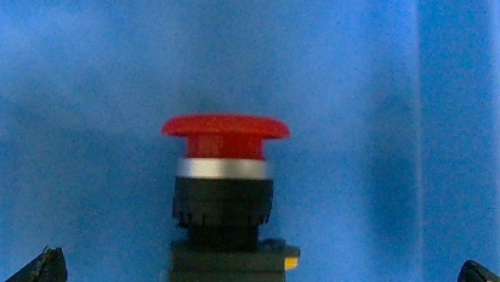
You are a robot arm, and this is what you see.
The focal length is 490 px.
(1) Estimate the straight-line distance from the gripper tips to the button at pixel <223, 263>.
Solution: I'd put it at 0.026 meters.
